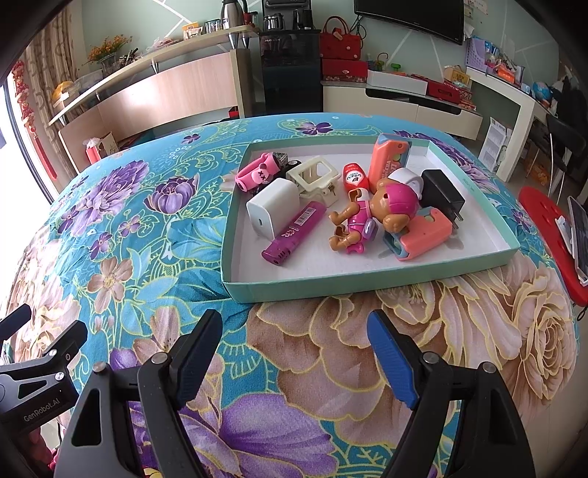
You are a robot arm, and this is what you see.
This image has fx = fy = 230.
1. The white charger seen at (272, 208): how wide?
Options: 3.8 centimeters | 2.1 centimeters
3.8 centimeters
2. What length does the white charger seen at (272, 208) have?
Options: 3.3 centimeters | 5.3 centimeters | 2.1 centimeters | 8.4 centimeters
5.3 centimeters
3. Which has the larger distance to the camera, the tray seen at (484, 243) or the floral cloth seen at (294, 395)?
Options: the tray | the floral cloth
the tray
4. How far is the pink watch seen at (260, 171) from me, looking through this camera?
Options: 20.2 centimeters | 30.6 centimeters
20.2 centimeters
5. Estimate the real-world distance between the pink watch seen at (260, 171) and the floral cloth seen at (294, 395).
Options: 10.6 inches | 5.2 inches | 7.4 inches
7.4 inches
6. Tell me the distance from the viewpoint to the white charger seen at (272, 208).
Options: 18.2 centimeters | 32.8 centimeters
18.2 centimeters
